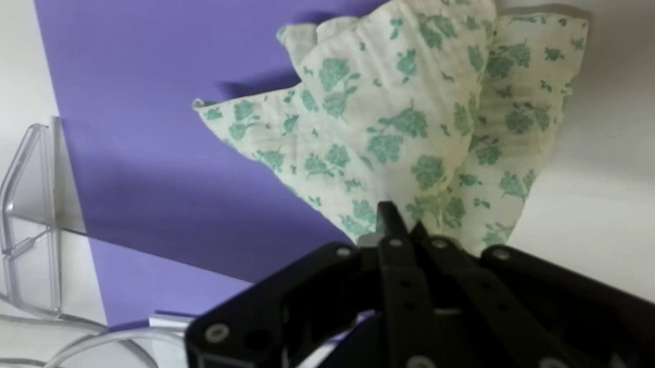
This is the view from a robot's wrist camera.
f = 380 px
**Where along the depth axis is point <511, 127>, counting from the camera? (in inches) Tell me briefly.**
Point <511, 127> sits 9.0 in from the camera.

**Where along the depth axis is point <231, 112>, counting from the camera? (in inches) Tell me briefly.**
Point <231, 112> sits 10.2 in from the camera.

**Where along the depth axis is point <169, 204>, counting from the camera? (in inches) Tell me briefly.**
Point <169, 204> sits 12.5 in from the camera.

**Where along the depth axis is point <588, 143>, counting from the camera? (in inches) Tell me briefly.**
Point <588, 143> sits 10.7 in from the camera.

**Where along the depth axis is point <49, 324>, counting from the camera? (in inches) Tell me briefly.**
Point <49, 324> sits 14.8 in from the camera.

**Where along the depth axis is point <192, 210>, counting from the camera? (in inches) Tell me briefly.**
Point <192, 210> sits 12.5 in from the camera.

